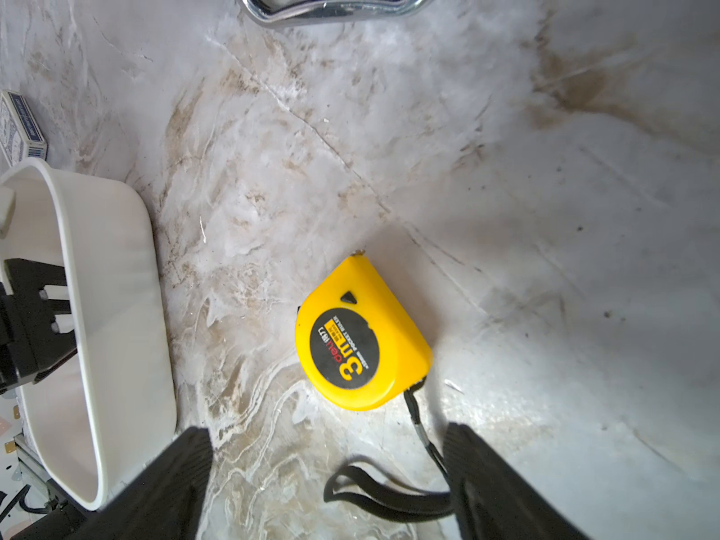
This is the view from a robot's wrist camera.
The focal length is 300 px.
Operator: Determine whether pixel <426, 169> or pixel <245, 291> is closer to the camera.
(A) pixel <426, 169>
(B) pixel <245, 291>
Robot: A
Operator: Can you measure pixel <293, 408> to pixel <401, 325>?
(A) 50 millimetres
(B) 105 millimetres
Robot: B
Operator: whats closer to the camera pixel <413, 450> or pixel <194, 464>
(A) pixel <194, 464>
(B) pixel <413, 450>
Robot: A
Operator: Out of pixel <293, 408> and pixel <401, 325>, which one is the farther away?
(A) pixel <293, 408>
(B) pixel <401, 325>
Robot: A
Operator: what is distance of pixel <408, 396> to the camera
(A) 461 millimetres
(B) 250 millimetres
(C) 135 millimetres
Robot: C
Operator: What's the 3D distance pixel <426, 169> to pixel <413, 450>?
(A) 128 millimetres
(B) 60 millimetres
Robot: A
